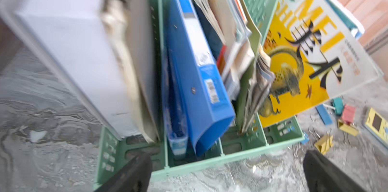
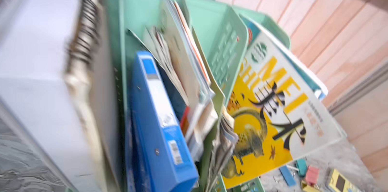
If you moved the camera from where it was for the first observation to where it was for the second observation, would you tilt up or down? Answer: up
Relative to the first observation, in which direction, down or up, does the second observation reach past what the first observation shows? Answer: up
